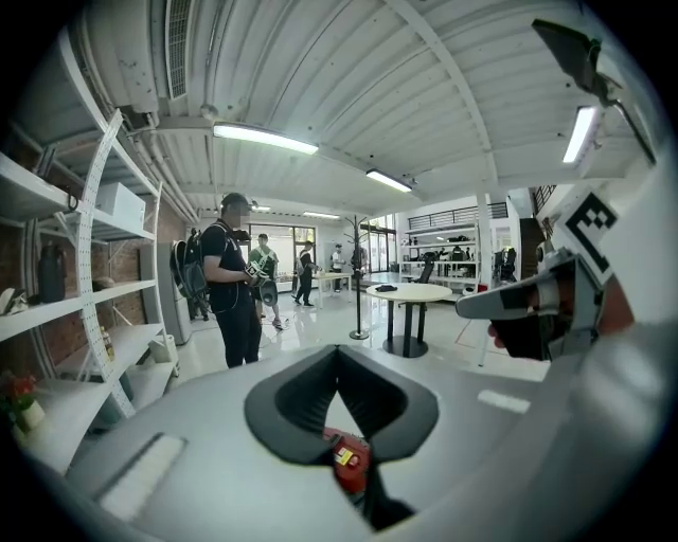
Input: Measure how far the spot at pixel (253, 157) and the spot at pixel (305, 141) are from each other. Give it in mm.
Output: approx. 1191 millimeters
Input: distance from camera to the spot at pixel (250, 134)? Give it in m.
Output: approx. 1.173 meters
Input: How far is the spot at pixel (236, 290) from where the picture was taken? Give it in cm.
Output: approx. 95.6 centimeters
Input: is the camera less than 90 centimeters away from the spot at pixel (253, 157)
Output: no
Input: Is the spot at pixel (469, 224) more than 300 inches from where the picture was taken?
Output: no
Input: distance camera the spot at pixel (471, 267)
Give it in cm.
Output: approx. 330.8 centimeters
